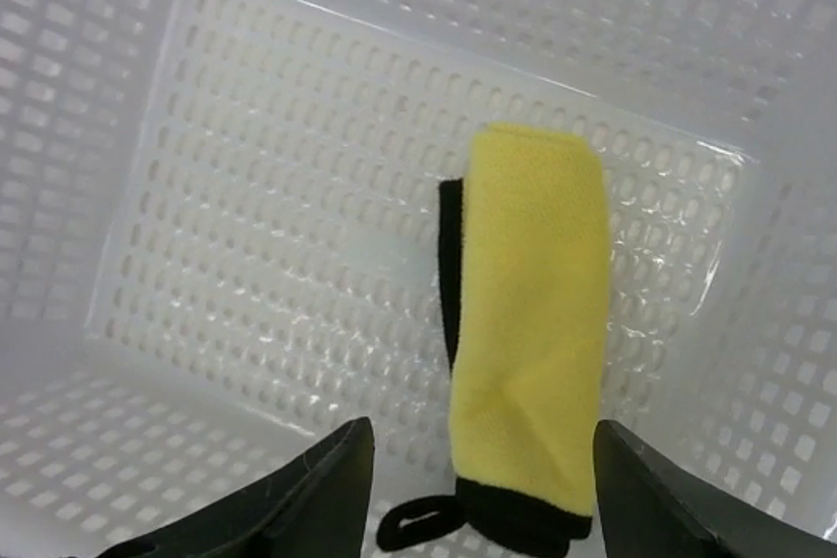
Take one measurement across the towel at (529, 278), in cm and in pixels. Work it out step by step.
Real size ≈ 14.9 cm
Opposite edges: (483, 533), (556, 134)
Size in the image = √((556 − 483)² + (533 − 134)²) = 406 px
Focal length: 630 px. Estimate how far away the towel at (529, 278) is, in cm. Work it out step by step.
Distance from the camera = focal length × real size ÷ size in the image = 630 × 14.9 ÷ 406 = 23.1 cm
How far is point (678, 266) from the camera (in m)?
0.257
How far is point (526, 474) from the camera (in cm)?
22.5
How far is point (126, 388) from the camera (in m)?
0.290
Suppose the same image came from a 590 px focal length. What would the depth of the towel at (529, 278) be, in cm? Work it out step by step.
Distance from the camera = focal length × real size ÷ size in the image = 590 × 14.9 ÷ 406 = 21.7 cm
